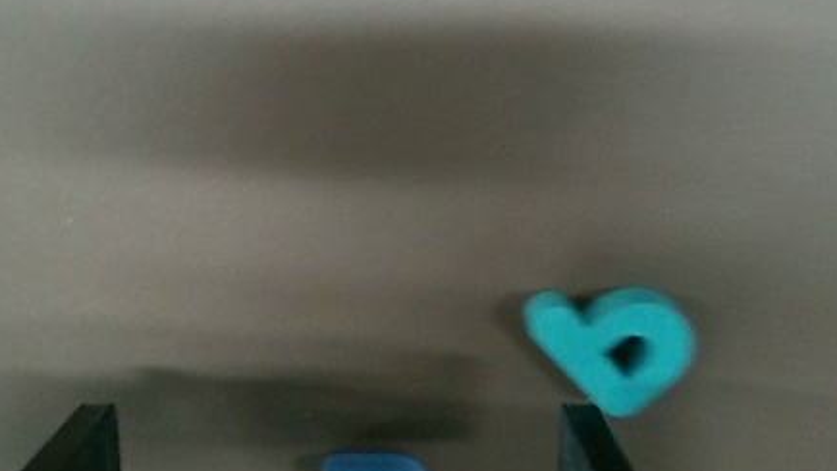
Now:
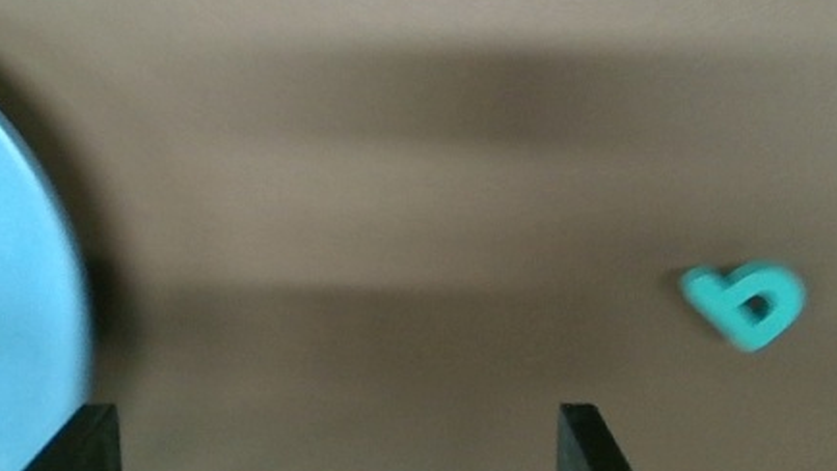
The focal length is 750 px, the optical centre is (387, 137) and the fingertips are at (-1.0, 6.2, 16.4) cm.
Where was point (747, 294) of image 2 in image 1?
[615, 334]
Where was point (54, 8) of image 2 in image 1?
out of view
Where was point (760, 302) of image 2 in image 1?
[633, 346]
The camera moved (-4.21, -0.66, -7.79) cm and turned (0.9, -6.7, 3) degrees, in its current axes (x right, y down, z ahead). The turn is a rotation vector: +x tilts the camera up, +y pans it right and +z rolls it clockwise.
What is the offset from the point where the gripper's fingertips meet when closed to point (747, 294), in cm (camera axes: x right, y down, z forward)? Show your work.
Same point in image 1: (615, 334)
Lens distortion: small
With the camera's turn undone = (615, 334) rotated by (-0.9, 6.7, -3) degrees = (727, 341)
Parallax in y = 341 - 294 = 47 px
Pixels from centre = 341 - 137 = 204 px
Depth = (focal length · move down - pixels from centre · move ahead) / parallax = (750 · (-0.66) - 204 · (-7.79)) / 47 = (-495 - (-1589.16)) / 47 = 1094.16 / 47 = 23.3 cm
Right of the camera = (x - centre x) · depth / focal length = (747 - 387) · 23.3 / 750 = 11.2 cm
Down from the camera = (y - centre y) · depth / focal length = (294 - 137) · 23.3 / 750 = 4.9 cm
From the fingertips = (right, down, depth) - fingertips = (11.2, 4.9, 23.3) - (-1.0, 6.2, 16.4) = (12.2, -1.3, 6.9) cm
Between the fingers? no
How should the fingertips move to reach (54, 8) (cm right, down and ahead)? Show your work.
Same point in image 1: out of view, so can't triangulate
Depth ≈ 23.4 cm
Right of the camera = (x - centre x) · depth / focal length = (54 - 387) · 23.4 / 750 = -10.4 cm
Down from the camera = (y - centre y) · depth / focal length = (8 - 137) · 23.4 / 750 = -4.0 cm
From the fingertips = (right, down, depth) - fingertips = (-10.4, -4.0, 23.4) - (-1.0, 6.2, 16.4) = (-9.4, -10.2, 7.0) cm
Between the fingers? no
